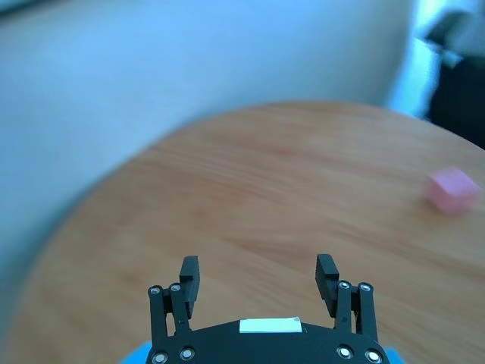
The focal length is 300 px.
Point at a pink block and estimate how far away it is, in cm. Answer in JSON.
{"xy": [453, 192], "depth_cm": 29.4}
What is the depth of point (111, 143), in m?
0.478
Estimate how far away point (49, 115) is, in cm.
40.0
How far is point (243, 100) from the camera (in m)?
0.639
